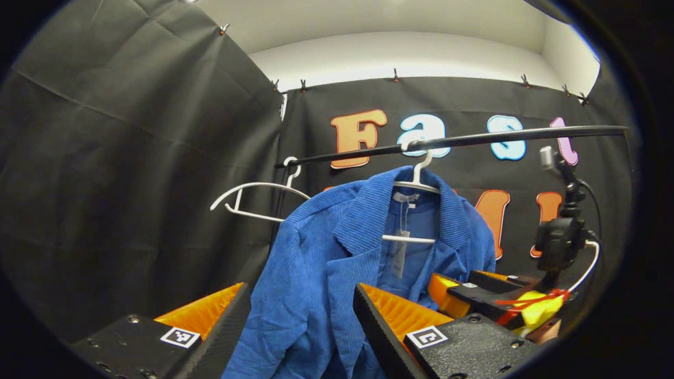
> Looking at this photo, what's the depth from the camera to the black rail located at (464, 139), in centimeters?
around 30.8 centimeters
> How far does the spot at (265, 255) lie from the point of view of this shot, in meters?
around 0.991 meters
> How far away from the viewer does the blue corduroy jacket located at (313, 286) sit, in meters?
around 0.280 meters
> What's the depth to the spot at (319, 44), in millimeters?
around 1820 millimeters
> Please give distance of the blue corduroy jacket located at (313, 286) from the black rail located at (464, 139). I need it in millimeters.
around 344 millimeters
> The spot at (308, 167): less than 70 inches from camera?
yes
